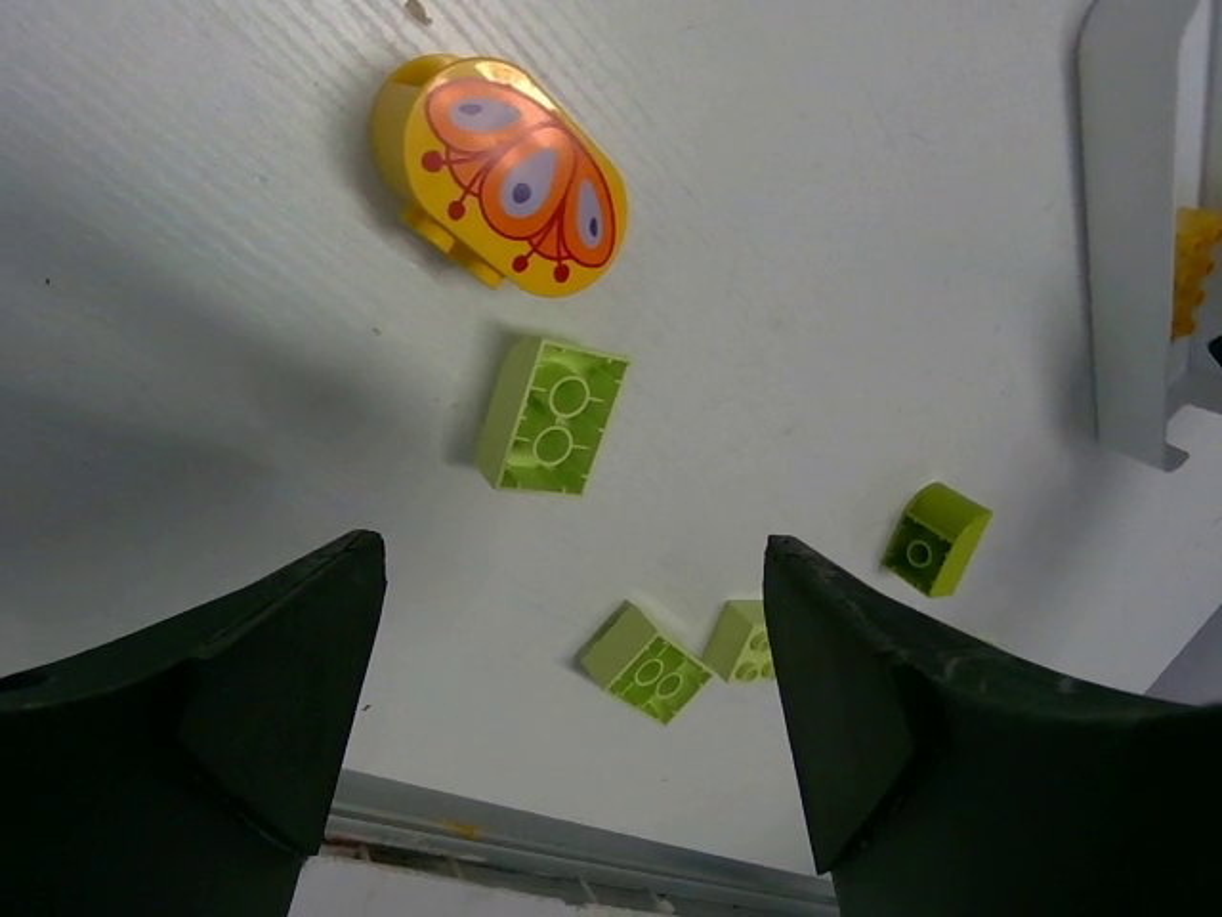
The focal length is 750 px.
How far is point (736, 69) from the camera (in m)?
0.22
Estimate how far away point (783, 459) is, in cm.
31.0
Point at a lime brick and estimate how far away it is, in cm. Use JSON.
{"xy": [552, 415], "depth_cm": 22.4}
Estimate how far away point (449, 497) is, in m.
0.24
